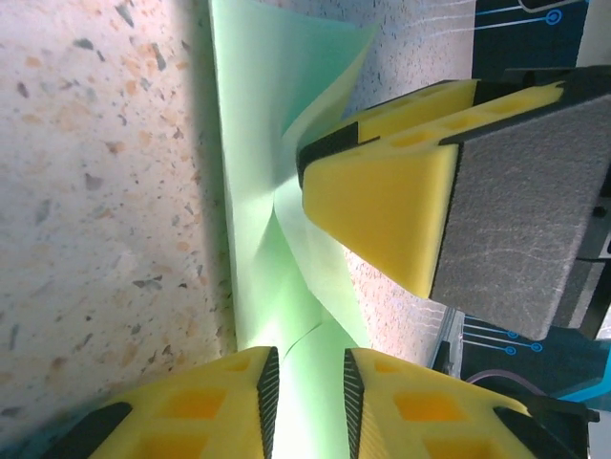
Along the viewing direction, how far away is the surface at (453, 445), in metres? It's 0.056 metres away.
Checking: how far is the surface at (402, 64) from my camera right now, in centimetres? Approximately 21.2 centimetres.
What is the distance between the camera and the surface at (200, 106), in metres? 0.081 metres.
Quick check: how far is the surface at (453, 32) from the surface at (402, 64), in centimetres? About 18.9 centimetres, straight-line.
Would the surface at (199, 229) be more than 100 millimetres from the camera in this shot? No
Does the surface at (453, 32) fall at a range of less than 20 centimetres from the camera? No
